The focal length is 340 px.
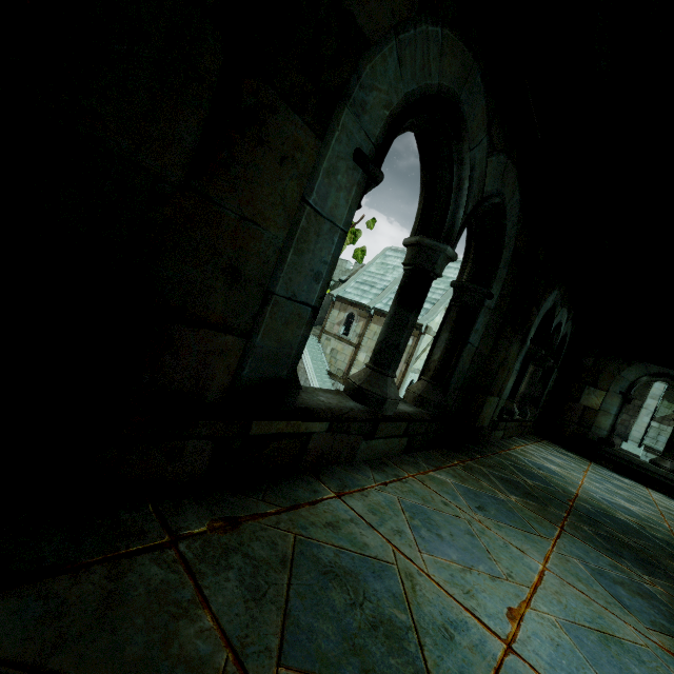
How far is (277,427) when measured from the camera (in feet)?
5.35

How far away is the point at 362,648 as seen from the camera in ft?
3.20

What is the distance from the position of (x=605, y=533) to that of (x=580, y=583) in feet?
4.48

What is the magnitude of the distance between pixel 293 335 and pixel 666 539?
14.4 ft

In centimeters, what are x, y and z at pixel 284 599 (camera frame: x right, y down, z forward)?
(-16, 81, 103)

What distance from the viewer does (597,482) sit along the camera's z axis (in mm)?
4871

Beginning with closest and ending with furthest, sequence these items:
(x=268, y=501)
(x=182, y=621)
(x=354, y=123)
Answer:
(x=182, y=621), (x=354, y=123), (x=268, y=501)

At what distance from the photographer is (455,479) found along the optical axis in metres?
2.69

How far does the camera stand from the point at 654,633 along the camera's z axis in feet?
5.34

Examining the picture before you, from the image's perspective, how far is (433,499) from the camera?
216cm

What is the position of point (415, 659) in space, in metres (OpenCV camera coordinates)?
(0.23, 0.96, 1.00)

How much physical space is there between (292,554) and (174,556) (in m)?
0.41

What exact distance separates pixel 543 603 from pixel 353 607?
102 centimetres

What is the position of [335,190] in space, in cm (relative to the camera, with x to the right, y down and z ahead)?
(-1, -62, 141)

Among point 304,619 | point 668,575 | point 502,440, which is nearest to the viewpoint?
point 304,619

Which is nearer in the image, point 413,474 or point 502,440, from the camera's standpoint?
point 413,474

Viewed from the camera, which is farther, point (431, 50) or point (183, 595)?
point (431, 50)

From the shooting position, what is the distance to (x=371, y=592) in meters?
1.20

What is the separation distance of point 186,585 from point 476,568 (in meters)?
1.32

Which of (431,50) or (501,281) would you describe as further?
(501,281)

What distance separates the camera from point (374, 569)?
4.33ft

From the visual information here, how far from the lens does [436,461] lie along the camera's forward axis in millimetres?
2953

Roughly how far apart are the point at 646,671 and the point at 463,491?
3.99 feet
